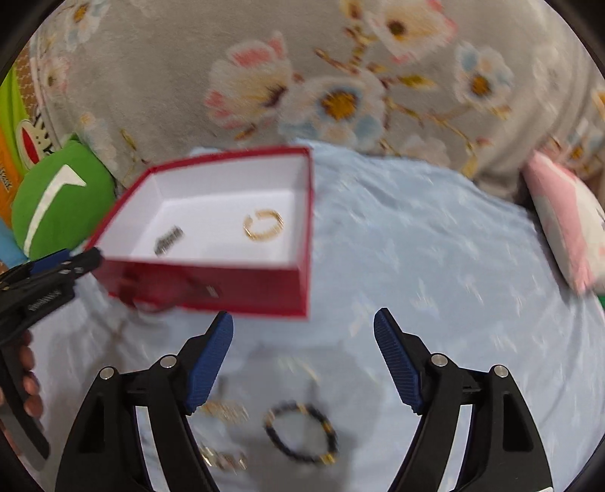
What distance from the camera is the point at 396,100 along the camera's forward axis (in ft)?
1.164

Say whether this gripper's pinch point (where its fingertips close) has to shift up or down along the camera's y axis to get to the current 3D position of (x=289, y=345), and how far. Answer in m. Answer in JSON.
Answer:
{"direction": "down", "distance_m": 0.060}

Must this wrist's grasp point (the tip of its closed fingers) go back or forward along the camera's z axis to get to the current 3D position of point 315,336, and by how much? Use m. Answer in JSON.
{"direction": "forward", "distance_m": 0.114}

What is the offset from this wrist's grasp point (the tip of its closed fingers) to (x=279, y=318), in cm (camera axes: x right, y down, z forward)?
(-2.9, 3.7, 13.2)

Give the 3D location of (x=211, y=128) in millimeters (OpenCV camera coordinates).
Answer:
(-192, -262, 412)

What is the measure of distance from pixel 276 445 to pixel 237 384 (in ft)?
0.244

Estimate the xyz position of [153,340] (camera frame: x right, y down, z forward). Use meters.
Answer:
(-0.186, 0.107, 0.233)

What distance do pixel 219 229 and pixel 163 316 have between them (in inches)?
6.55

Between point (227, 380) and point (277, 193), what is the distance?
32.2 cm

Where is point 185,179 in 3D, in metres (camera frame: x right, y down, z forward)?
(-0.231, -0.146, 0.400)

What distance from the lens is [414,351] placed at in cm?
7.7

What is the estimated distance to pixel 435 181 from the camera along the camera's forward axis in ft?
1.338

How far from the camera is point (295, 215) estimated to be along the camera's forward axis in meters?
0.373

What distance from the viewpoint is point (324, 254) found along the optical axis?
1.080 ft

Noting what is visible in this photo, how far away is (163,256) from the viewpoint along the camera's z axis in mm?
331

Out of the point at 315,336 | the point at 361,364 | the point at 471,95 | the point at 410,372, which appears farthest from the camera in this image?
the point at 471,95

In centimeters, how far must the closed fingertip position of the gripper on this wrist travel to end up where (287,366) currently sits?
11.9

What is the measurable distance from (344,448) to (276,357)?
0.385ft

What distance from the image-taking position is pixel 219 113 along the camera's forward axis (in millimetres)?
383

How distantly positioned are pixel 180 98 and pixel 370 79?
0.364m

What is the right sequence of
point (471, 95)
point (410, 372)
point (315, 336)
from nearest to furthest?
point (410, 372), point (315, 336), point (471, 95)

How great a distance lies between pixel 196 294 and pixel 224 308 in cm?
3.9

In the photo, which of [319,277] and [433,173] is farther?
[433,173]

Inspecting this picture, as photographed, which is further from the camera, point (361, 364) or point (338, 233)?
point (338, 233)

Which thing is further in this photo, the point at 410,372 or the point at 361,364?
the point at 361,364

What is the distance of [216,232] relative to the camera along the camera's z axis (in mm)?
359

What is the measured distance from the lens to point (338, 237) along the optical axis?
0.351 meters
